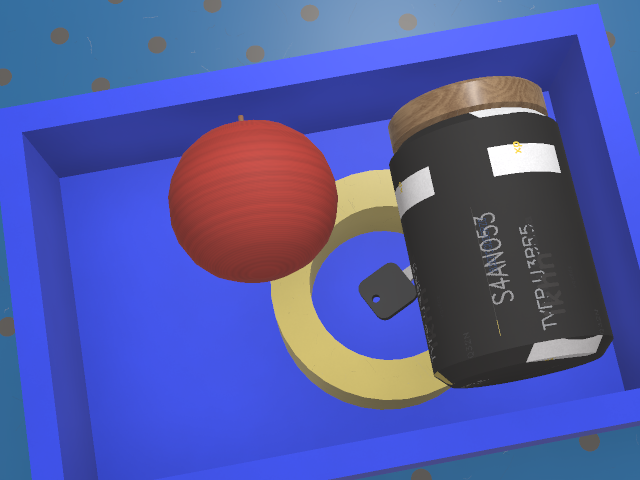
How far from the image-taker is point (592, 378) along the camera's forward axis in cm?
55.1

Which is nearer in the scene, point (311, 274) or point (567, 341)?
point (567, 341)

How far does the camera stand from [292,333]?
510 millimetres

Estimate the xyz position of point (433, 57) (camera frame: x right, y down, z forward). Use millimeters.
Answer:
(55, -88, 519)

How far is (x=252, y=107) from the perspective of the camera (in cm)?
53.5

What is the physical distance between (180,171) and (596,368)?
240 millimetres

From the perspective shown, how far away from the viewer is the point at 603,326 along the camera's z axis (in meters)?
0.442

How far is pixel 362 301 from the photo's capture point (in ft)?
1.845

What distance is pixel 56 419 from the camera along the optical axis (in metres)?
0.477

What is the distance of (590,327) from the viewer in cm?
43.5

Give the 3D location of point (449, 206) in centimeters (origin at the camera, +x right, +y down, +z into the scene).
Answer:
(5.4, -1.4, 44.8)

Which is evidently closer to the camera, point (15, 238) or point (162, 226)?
point (15, 238)

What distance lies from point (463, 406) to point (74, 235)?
0.736ft

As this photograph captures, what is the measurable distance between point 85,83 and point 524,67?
0.241m

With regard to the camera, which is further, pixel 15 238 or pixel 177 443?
pixel 177 443

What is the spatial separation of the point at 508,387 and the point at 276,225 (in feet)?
0.560

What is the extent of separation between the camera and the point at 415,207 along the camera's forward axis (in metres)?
0.462

